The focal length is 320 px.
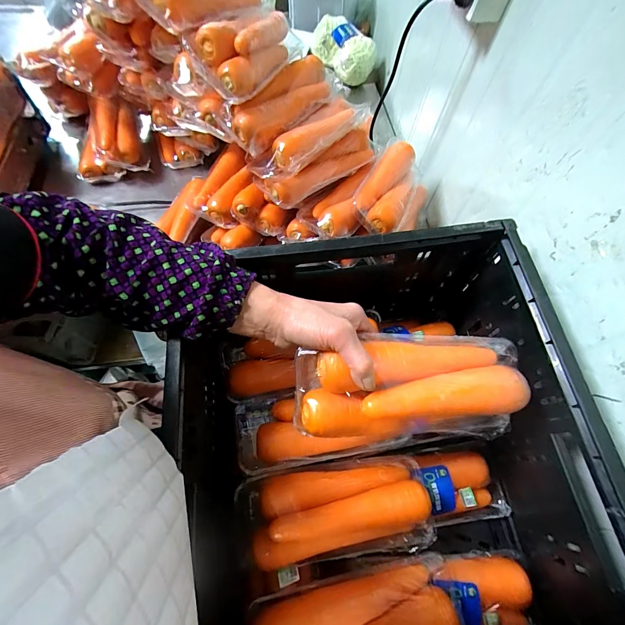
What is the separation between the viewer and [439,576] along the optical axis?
383 millimetres

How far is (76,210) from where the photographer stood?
0.940ft

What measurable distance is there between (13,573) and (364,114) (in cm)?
65.7

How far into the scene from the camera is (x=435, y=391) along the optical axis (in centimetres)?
28.7

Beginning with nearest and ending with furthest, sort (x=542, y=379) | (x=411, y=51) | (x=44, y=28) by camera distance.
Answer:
(x=542, y=379), (x=411, y=51), (x=44, y=28)

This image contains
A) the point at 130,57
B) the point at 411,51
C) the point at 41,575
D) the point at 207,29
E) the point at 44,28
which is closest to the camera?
the point at 41,575

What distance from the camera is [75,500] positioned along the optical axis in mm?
158

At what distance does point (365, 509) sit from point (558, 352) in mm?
264

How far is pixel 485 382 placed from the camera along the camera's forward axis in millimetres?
296

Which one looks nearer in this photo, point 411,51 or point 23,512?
point 23,512

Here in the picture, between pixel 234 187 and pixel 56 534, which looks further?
pixel 234 187

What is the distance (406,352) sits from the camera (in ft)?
0.99

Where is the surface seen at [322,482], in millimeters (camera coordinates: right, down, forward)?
(12, 208, 390)

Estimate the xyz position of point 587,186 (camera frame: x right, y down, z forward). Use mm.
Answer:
(293, -134, 340)

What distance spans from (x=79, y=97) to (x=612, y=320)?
1.02 m

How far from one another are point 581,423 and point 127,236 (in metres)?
0.45

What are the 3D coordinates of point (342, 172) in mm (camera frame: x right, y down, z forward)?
(49, -230, 523)

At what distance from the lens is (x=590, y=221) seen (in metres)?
0.34

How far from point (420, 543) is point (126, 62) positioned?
2.747 feet

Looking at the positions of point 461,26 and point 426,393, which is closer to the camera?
point 426,393

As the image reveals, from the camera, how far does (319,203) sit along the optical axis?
1.698ft

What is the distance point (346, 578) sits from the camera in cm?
36.6

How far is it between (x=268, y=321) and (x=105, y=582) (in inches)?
7.56
